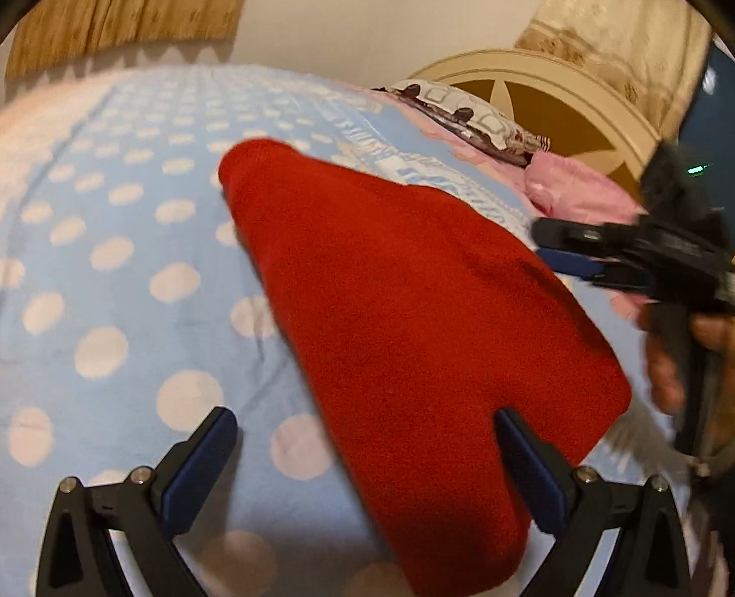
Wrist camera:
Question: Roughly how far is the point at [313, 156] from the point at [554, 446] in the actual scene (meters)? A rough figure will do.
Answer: ~0.33m

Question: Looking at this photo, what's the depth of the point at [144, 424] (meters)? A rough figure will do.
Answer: ~0.10m

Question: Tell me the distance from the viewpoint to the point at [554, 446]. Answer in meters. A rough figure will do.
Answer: ~0.08m

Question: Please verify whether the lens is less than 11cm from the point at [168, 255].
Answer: nope

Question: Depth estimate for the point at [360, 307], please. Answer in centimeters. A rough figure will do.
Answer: ~13cm

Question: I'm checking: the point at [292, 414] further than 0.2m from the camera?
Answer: nope

